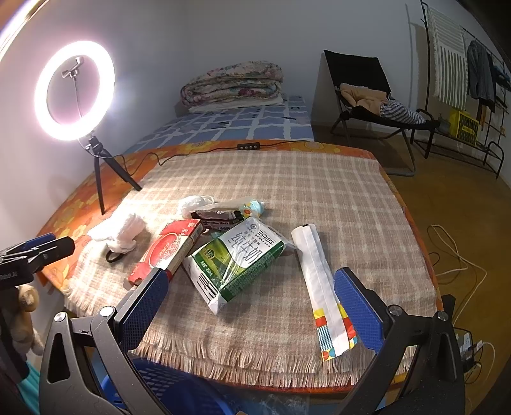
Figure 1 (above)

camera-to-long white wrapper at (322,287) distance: 21.7 centimeters
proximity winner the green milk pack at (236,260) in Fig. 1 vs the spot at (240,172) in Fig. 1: The green milk pack at (236,260) in Fig. 1
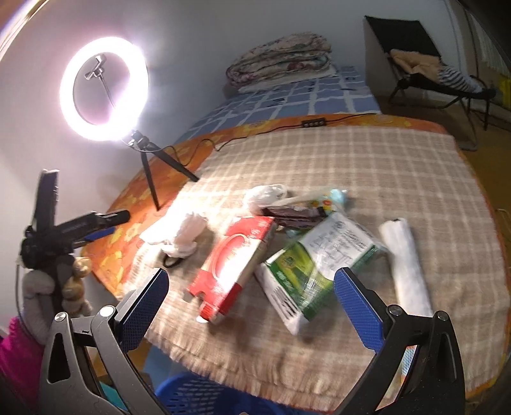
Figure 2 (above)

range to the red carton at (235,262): 22.6 centimeters
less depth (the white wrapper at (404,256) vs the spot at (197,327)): The white wrapper at (404,256)
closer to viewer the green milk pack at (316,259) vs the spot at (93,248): The green milk pack at (316,259)
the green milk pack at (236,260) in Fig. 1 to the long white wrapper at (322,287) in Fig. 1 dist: 11.4 centimeters
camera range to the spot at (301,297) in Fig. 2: 17.8 centimeters
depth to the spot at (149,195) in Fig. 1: 43.3 centimeters
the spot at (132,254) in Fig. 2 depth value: 38.6 centimeters
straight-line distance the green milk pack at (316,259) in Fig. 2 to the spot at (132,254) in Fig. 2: 39.4 centimeters
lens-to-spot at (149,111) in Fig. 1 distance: 104.2 centimeters
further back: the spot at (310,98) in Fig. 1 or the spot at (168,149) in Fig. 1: The spot at (310,98) in Fig. 1
